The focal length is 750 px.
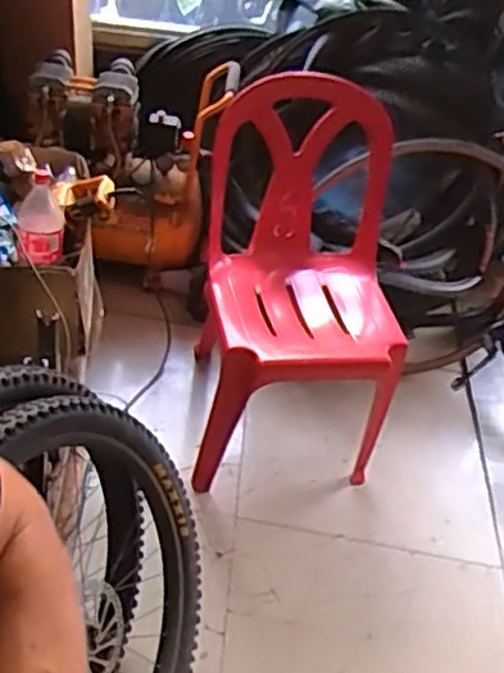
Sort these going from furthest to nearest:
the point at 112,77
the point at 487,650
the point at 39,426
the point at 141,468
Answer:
the point at 112,77
the point at 487,650
the point at 141,468
the point at 39,426

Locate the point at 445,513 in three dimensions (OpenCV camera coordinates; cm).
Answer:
(44.0, 41.3, 185.2)

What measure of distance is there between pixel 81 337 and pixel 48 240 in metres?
0.248

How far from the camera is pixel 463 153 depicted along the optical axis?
1.866 meters

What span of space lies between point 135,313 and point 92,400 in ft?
3.094

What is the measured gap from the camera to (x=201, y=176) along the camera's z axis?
1.952 meters

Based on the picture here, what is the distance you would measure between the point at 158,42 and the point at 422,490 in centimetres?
135.8

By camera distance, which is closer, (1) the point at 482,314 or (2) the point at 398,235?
(2) the point at 398,235

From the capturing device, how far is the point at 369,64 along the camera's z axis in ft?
6.404

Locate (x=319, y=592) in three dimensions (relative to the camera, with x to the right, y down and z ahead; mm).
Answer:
(137, 548, 1652)

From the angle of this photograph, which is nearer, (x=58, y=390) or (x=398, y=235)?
(x=58, y=390)

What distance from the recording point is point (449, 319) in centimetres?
218.7

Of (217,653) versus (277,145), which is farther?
(277,145)

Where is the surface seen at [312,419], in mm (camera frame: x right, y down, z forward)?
(148, 217, 2012)

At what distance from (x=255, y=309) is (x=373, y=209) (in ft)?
1.359

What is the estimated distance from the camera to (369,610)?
164.3cm

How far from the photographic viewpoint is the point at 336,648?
5.150 feet

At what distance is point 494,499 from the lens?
6.233ft

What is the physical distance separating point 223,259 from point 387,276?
512 millimetres

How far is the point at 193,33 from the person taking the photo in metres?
2.034

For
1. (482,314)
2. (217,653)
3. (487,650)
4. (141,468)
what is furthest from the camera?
(482,314)

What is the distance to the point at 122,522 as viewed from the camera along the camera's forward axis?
1298 mm

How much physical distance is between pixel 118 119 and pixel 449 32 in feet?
2.693
